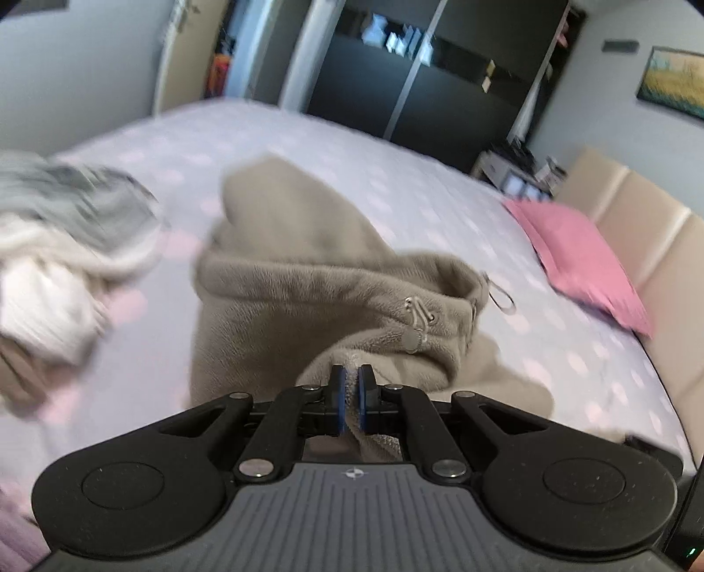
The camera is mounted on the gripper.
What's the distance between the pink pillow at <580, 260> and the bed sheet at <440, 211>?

About 509 millimetres, straight-line.

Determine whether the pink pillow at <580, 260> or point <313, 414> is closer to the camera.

Point <313, 414> is in front.

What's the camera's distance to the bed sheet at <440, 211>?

That's 966 millimetres.

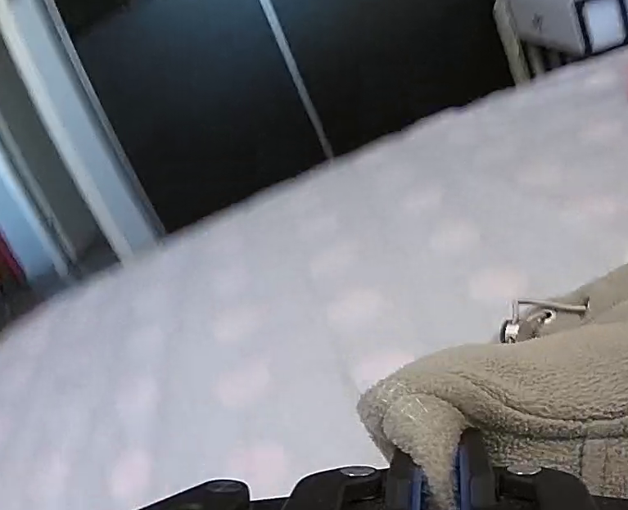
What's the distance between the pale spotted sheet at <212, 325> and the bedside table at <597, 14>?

About 1181 millimetres, straight-line.

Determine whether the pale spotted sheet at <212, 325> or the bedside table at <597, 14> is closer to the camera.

The pale spotted sheet is in front.

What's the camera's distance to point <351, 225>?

That's 982 millimetres.

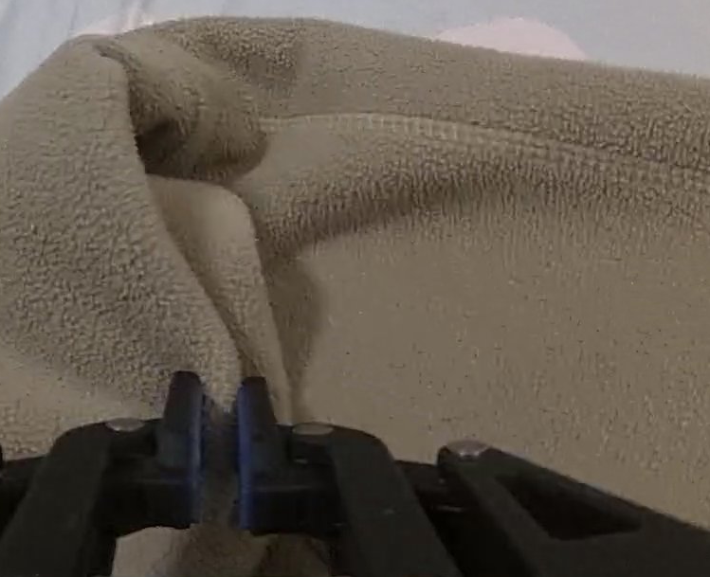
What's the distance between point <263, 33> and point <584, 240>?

About 94 millimetres, straight-line.

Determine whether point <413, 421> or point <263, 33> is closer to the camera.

Point <413, 421> is in front.

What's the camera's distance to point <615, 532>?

That's 75 millimetres.

